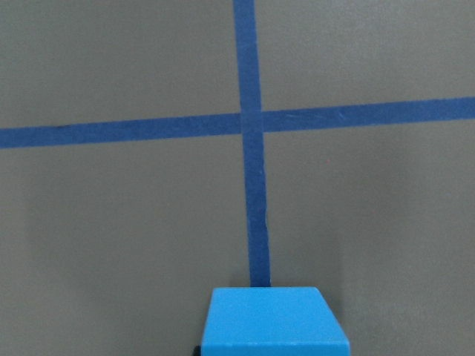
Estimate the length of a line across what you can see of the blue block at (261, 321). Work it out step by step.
True span ~ 4.6 cm
Edges: (206, 321), (337, 321)
Span in pixels = 337 - 206 = 131 px
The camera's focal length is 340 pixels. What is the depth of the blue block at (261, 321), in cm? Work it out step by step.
Distance = focal length * true span / span in pixels = 340 * 4.6 / 131 = 11.9 cm
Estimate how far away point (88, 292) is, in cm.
17.3
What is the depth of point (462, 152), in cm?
15.8
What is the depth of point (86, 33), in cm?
17.0
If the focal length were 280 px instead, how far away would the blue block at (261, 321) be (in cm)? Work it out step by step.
Distance = focal length * true span / span in pixels = 280 * 4.6 / 131 = 9.8 cm
